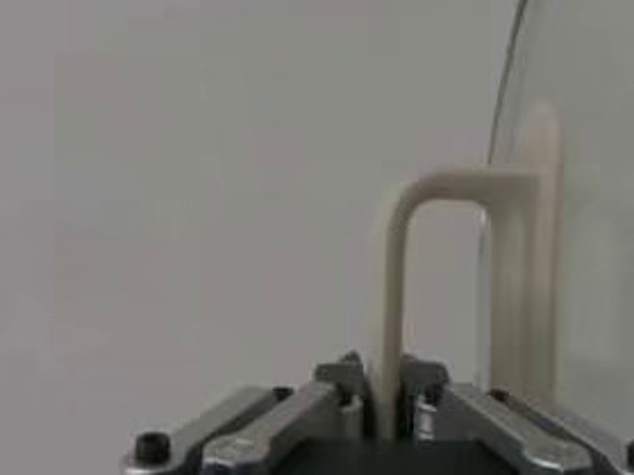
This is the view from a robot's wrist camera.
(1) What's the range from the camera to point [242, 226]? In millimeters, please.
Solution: 595 millimeters
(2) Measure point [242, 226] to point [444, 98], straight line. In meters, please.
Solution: 0.187 meters
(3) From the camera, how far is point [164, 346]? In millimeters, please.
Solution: 612 millimeters
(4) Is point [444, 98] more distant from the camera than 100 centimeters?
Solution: no
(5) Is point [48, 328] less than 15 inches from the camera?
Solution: no
